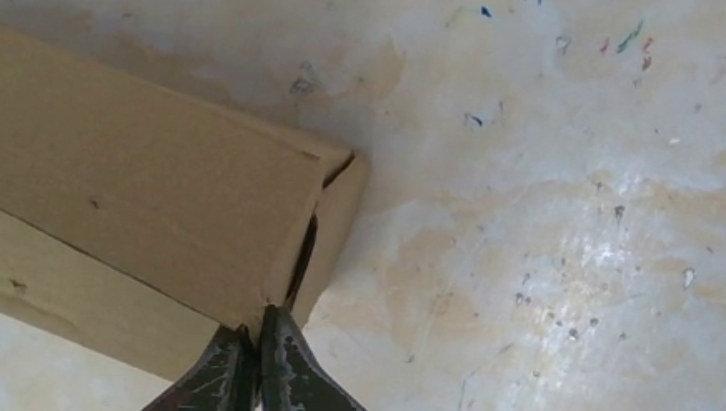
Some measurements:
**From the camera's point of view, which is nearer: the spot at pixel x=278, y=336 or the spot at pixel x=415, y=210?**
I'd say the spot at pixel x=278, y=336.

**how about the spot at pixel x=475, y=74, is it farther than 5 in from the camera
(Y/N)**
Y

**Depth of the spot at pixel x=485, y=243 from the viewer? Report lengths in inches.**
Somewhere near 9.7 in.

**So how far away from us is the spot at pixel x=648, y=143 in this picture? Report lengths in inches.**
Roughly 9.3 in from the viewpoint.

